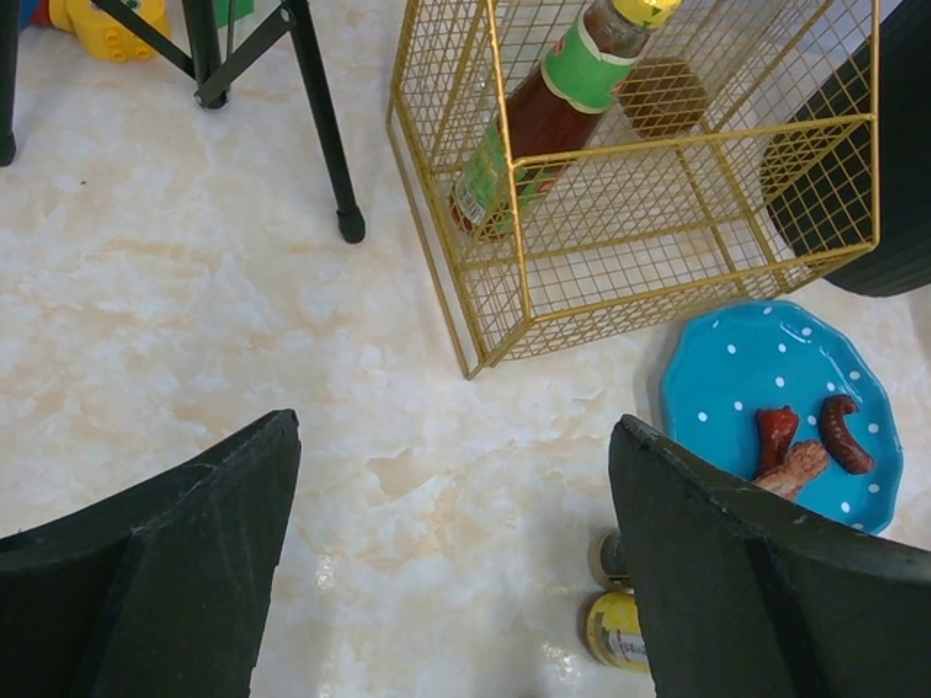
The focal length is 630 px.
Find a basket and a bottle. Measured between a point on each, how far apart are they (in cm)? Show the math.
Basket: at (709, 207), depth ≈ 53.2 cm
Bottle: at (559, 102), depth ≈ 31.4 cm
Gap across the image ≈ 16.6 cm
Depth gap = 53.2 − 31.4 = 21.8 cm
Distance = √(gap across the image² + depth gap²) = √(16.6² + 21.8²) = 27.4 cm
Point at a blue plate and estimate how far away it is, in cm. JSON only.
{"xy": [761, 359], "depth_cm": 48.4}
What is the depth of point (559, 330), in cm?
44.8
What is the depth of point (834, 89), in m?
0.488
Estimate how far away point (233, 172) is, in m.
0.445
